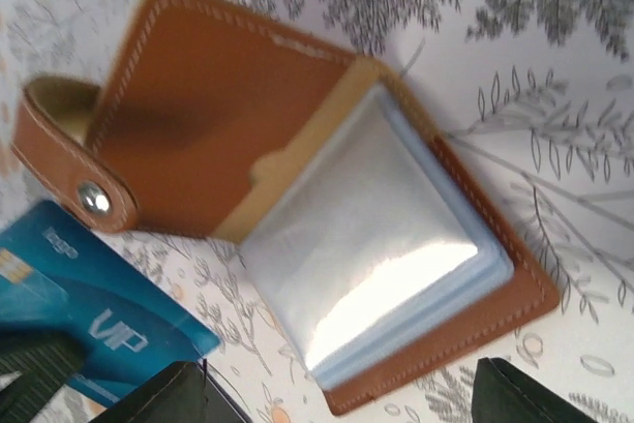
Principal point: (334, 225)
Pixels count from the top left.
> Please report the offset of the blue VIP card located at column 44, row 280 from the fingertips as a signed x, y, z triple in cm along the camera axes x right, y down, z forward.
(-9.9, -1.5, 5.3)
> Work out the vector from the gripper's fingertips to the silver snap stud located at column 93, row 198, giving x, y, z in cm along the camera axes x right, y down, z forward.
(-6.2, -4.1, 1.4)
